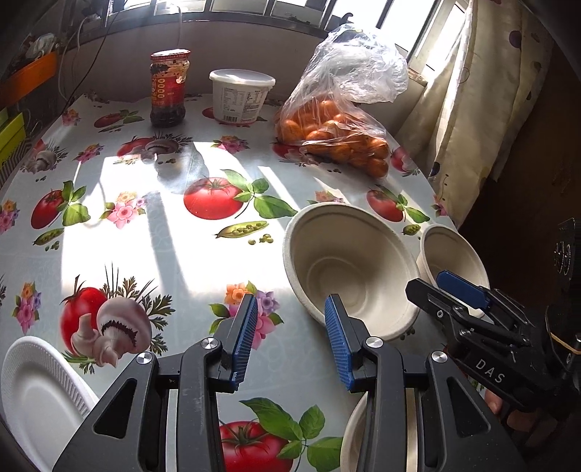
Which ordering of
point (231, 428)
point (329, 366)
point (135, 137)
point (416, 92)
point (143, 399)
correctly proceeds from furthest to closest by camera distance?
point (416, 92) > point (135, 137) > point (329, 366) > point (231, 428) > point (143, 399)

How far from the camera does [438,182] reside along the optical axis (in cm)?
43.9

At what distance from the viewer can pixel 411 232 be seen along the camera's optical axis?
0.978ft

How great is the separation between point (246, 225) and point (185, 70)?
0.931 ft

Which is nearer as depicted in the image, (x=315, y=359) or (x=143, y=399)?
(x=143, y=399)

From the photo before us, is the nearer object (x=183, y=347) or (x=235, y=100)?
(x=183, y=347)

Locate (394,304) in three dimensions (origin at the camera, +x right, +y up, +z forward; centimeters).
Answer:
(9.5, -5.5, 18.1)

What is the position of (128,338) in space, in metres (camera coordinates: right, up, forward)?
(-0.127, -0.075, 0.130)

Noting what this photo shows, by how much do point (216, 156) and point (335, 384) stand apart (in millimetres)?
302

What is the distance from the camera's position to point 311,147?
0.333m

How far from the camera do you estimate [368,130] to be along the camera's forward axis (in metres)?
0.332

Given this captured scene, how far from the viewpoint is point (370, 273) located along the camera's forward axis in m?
0.217

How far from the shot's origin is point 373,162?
0.338 m

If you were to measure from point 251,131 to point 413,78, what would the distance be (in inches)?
22.28

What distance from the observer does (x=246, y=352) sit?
8.4cm

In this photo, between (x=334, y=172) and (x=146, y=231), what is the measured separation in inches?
10.78

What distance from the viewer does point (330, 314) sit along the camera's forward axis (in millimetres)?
104

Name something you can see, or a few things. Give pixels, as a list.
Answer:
- white foam plate (36, 396)
